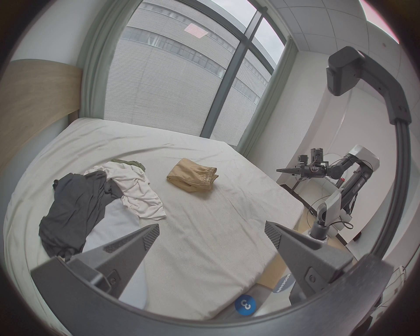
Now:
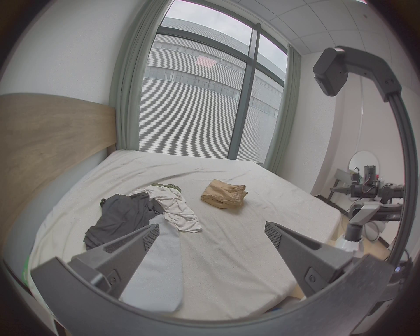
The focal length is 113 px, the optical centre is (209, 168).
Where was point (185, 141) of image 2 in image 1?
[157, 112]
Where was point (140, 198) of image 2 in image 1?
[96, 179]
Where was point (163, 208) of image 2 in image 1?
[122, 191]
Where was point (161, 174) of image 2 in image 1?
[124, 148]
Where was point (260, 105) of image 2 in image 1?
[242, 88]
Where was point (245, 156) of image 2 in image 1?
[218, 136]
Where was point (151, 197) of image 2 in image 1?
[108, 176]
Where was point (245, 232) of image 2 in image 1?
[213, 219]
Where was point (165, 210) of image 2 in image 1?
[124, 194]
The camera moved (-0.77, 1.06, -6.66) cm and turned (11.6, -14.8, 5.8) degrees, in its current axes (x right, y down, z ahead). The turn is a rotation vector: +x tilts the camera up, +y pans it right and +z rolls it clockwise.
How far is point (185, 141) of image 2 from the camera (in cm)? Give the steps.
Same point in image 1: (157, 112)
Lens distortion: too large to triangulate
Estimated depth ~ 146.4 cm
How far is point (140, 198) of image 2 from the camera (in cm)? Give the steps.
Same point in image 1: (96, 179)
Lens distortion: too large to triangulate
Estimated depth ~ 44.6 cm
